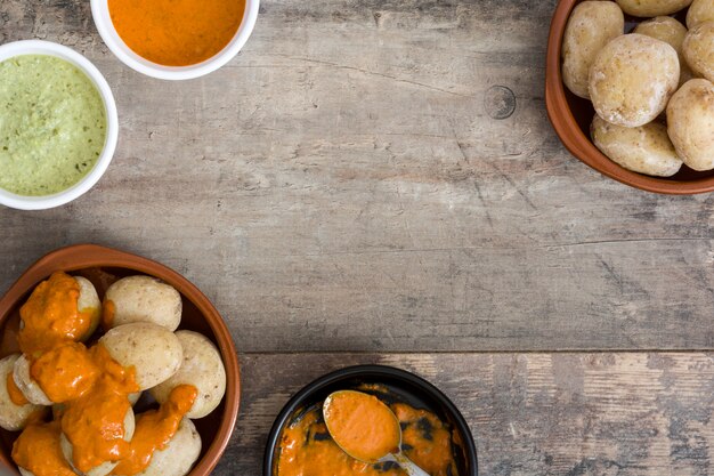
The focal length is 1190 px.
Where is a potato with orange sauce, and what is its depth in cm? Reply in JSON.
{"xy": [196, 374], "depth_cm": 66.5}
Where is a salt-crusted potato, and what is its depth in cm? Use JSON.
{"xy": [633, 79], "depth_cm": 65.3}
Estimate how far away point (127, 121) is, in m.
0.729
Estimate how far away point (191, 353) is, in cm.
67.1
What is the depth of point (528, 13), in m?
0.735
